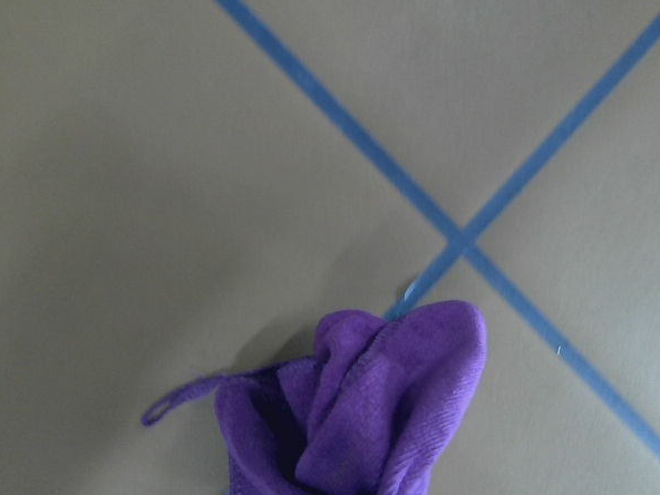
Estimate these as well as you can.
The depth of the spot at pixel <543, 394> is 31.7 centimetres.
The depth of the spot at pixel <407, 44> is 29.8 centimetres.
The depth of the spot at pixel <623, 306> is 32.2 centimetres.
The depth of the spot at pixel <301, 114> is 29.1 centimetres.
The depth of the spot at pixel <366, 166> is 29.7 centimetres.
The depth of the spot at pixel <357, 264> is 29.8 centimetres.
